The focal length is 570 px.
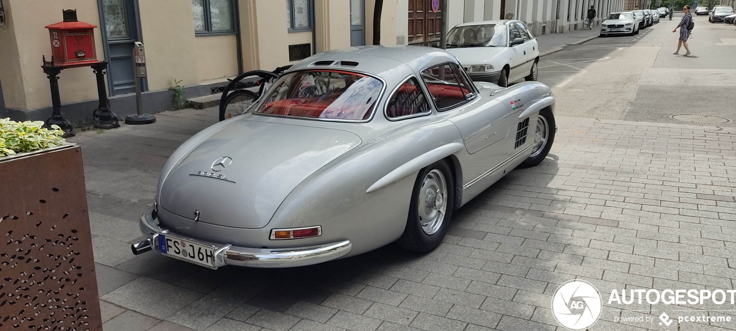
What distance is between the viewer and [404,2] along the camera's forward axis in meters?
18.6

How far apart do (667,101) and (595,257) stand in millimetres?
8273

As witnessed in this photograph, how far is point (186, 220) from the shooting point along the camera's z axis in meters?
3.59

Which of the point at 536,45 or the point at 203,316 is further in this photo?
the point at 536,45

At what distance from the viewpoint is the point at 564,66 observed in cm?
1817

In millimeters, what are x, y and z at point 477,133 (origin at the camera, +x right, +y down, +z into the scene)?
(935, -270, 4874)

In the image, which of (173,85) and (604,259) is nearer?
(604,259)

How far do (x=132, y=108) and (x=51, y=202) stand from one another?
286 inches

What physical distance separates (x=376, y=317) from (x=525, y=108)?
10.7 feet

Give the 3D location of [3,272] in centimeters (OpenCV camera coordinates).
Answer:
(-160, 47, 250)

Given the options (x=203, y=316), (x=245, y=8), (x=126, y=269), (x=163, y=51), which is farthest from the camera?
(x=245, y=8)

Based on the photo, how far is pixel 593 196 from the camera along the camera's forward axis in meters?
5.67

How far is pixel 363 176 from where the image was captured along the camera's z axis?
362 centimetres

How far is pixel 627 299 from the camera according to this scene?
3.62 m

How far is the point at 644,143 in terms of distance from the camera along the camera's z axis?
7868 millimetres

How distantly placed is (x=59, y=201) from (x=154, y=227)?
112cm

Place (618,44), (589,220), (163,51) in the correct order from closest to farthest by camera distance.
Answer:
1. (589,220)
2. (163,51)
3. (618,44)

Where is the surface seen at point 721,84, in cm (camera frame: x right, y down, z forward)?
(799, -183, 1295)

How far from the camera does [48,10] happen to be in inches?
315

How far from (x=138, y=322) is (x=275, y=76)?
4.79 meters

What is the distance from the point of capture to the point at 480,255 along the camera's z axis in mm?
4332

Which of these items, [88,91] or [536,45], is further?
[536,45]

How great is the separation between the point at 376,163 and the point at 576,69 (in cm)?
1500
